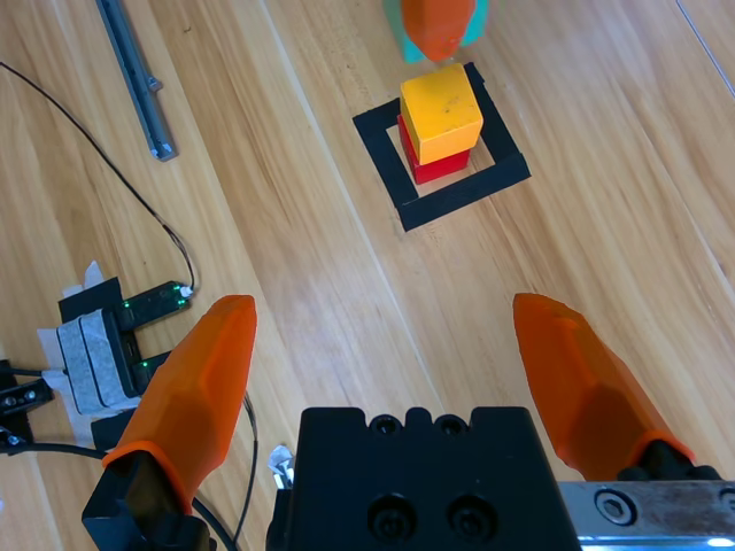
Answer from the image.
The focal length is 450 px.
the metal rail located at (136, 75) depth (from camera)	37.1 cm
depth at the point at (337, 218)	35.0 cm
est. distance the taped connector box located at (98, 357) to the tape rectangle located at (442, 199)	28.9 cm
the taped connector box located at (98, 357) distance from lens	34.1 cm
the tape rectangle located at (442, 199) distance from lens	34.2 cm
